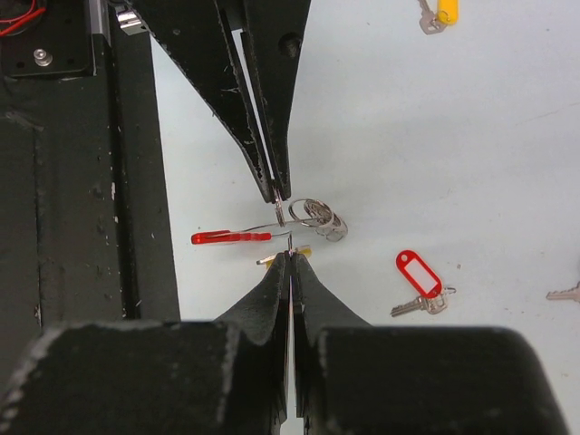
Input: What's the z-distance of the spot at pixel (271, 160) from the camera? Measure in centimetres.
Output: Approximately 15.3 cm.
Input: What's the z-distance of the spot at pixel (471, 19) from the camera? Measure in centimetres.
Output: Approximately 37.5 cm.
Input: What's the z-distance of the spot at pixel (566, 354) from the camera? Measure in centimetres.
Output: Approximately 31.7 cm.
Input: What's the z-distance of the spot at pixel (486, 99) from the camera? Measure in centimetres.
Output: Approximately 35.8 cm.
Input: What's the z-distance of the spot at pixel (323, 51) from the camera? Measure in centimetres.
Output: Approximately 34.7 cm.
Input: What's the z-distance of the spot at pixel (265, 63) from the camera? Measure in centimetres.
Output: Approximately 11.5 cm.
